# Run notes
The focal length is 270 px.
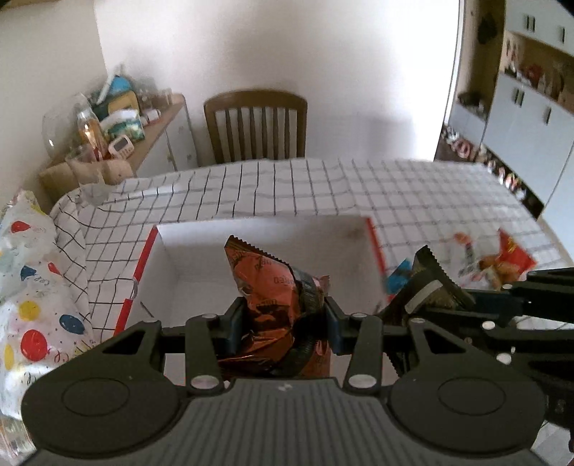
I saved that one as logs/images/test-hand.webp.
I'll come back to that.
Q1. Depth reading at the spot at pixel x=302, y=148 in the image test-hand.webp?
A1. 1105 millimeters

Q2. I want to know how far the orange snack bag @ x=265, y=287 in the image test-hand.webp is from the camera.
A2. 127 millimeters

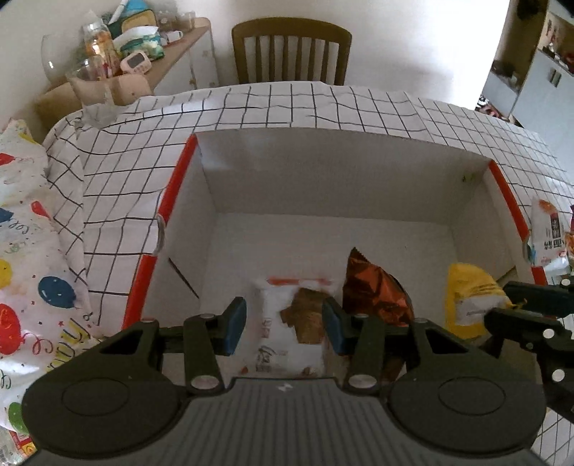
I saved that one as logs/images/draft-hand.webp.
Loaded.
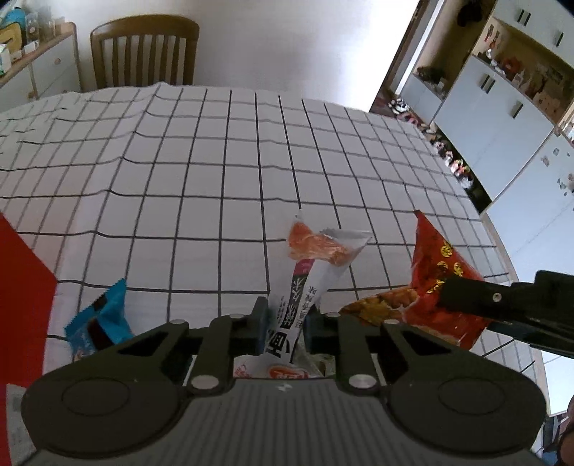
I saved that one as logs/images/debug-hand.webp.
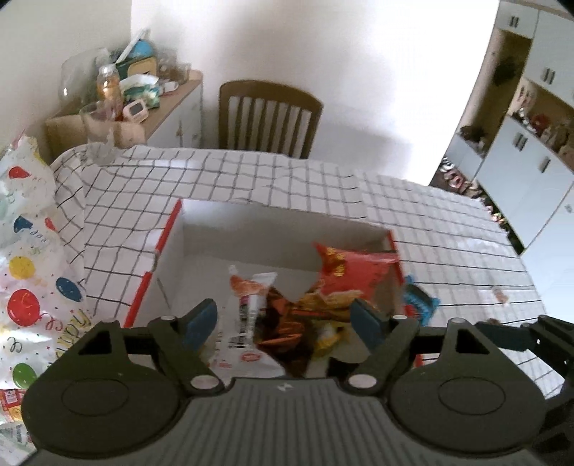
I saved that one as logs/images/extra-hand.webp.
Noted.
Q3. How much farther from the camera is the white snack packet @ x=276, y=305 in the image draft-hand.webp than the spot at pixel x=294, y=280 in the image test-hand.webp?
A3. 79 millimeters

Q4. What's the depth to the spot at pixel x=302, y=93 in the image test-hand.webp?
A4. 1057 millimeters

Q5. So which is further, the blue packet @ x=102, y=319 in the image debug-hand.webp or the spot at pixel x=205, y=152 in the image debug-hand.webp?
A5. The spot at pixel x=205, y=152 in the image debug-hand.webp

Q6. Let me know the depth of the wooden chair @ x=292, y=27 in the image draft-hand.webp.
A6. 762 millimeters

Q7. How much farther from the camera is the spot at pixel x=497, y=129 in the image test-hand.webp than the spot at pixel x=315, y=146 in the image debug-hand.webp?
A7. 1441 millimeters

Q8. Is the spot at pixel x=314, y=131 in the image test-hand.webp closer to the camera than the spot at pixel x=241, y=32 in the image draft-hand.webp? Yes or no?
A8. No

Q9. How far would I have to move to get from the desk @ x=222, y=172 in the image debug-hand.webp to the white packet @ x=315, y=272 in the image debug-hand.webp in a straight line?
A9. 171 millimeters

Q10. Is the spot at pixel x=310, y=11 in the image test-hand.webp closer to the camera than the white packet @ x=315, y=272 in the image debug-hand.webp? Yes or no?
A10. No

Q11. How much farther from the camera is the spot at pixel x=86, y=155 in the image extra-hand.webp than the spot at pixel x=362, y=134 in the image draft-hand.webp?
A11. 270 millimeters

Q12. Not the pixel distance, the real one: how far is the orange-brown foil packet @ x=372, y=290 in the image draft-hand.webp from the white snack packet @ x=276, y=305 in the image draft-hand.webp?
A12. 77 millimeters

